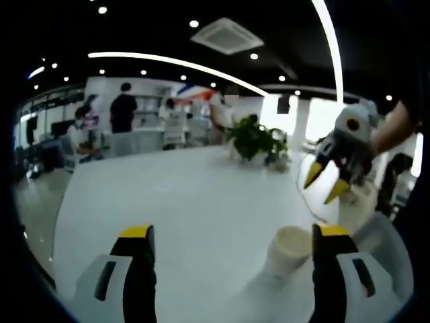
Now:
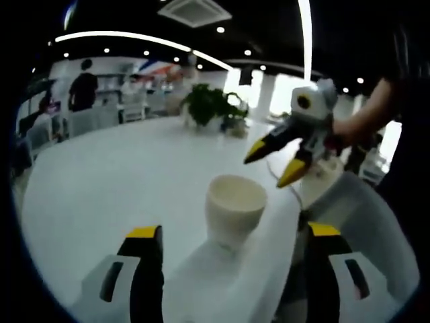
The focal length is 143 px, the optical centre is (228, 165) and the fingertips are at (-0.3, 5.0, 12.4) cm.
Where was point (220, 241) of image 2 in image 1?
[266, 273]
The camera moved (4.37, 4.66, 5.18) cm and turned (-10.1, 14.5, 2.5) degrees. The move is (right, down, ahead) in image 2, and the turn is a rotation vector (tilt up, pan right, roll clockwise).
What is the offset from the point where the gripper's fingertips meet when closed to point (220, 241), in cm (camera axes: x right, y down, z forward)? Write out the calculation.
Match in image 1: (266, 273)
Lens distortion: too large to triangulate
Estimated depth ≈ 17.2 cm
Right of the camera ≈ -1.2 cm
Down from the camera ≈ 10.2 cm
From the fingertips = (right, down, depth) − fingertips = (-1.2, 10.2, 17.2) − (-0.3, 5.0, 12.4) = (-0.9, 5.2, 4.8) cm
Would closing now pinch that exact spot? no
